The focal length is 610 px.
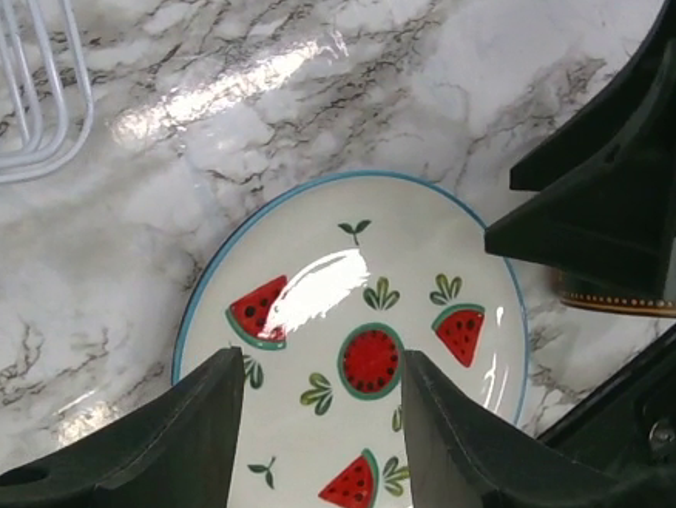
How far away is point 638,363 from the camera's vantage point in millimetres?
447

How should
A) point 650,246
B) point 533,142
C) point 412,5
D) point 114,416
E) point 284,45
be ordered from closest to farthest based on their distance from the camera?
point 650,246
point 114,416
point 284,45
point 412,5
point 533,142

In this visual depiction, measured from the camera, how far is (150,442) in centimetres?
8.7

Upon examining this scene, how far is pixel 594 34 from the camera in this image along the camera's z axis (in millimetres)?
412

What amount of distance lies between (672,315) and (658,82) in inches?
6.56

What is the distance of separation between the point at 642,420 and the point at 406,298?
0.241 metres

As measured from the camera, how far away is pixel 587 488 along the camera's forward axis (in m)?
0.064

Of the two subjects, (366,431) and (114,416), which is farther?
(366,431)

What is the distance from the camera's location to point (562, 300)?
369mm

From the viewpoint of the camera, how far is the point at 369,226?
1.038 ft

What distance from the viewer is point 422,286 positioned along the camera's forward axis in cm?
33.4

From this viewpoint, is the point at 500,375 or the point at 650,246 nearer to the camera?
the point at 650,246

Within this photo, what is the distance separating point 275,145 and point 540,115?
185 mm

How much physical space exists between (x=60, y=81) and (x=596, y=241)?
0.240 meters

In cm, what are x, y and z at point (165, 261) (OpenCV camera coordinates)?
(-8.2, 0.4, 28.8)

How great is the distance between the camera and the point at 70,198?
0.269m

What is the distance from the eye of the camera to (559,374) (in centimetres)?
40.7

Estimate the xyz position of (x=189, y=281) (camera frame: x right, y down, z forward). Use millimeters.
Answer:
(-72, 14, 293)

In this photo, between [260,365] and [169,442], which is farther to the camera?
[260,365]

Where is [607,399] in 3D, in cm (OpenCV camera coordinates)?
(19.6, 10.6, 43.0)

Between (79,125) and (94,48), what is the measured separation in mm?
35

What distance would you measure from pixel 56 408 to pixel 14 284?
0.190ft

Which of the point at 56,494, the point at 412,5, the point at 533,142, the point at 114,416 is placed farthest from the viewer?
the point at 533,142
